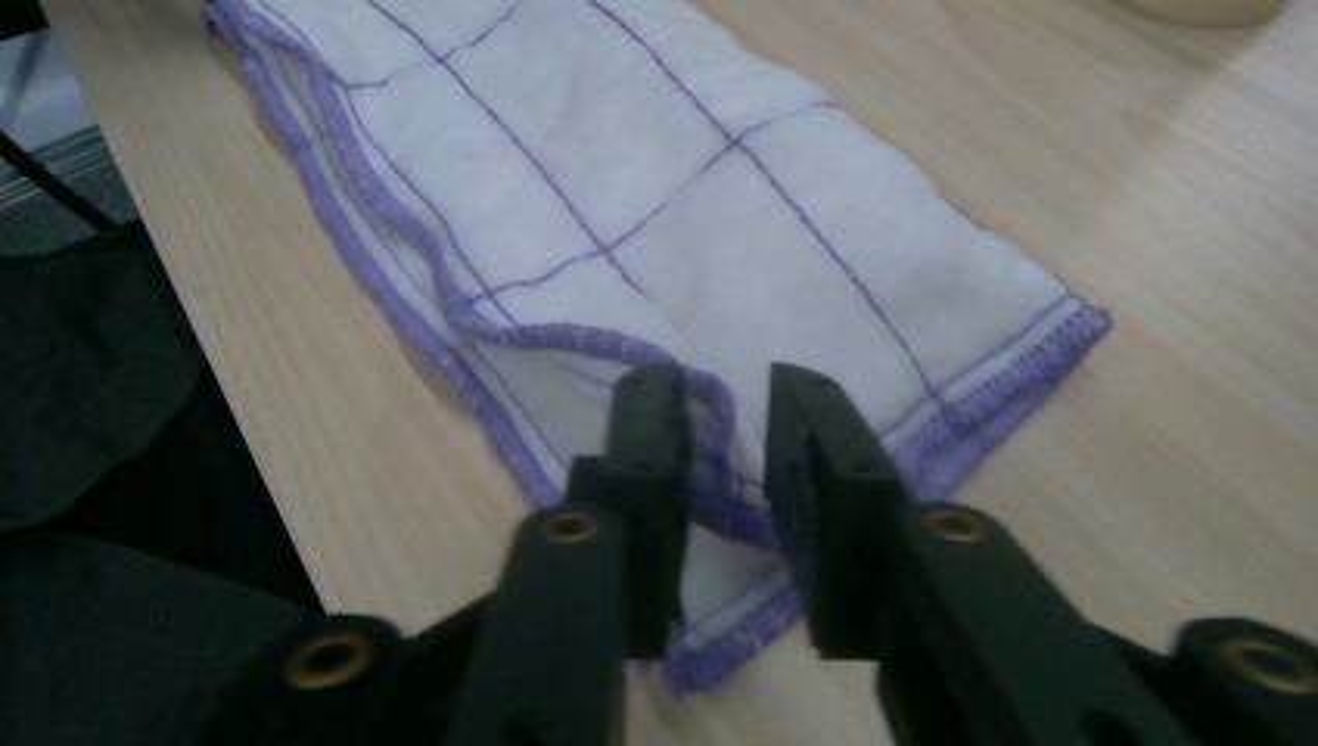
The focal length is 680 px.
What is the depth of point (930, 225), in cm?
16.1
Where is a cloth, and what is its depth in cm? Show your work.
Position in the image: (610, 203)
Edges: (436, 364), (799, 77)
Span in pixels = √((799 − 436)² + (364 − 77)²) = 463 px
Real span ≈ 12.5 cm
Distance = focal length × real span / span in pixels = 680 × 12.5 / 463 = 18.4 cm
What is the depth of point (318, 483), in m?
0.153
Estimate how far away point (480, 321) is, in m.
0.160
